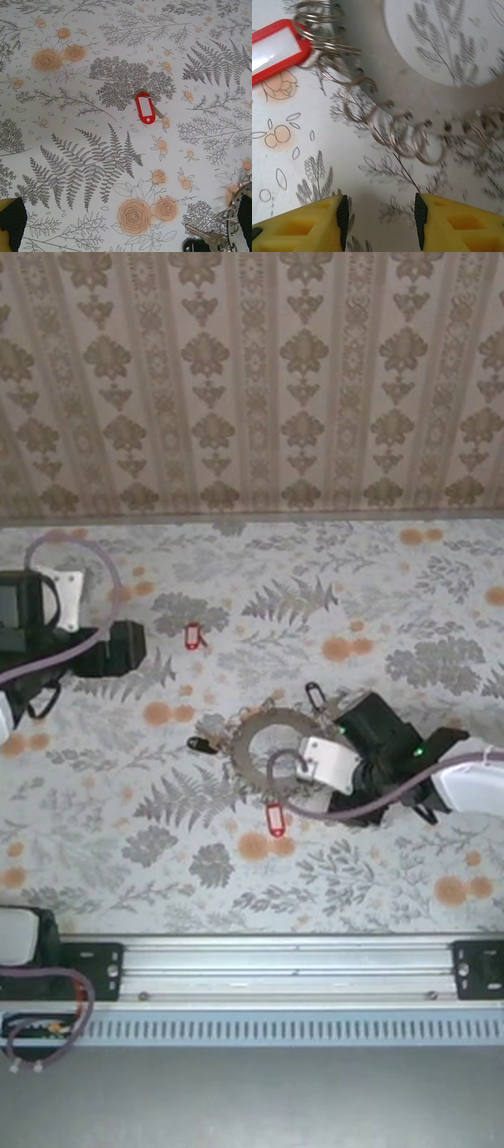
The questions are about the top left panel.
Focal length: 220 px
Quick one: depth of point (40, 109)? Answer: 28.1 centimetres
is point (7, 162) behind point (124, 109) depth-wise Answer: No
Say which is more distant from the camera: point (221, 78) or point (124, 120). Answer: Point (221, 78)
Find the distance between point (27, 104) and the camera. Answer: 28.1 centimetres
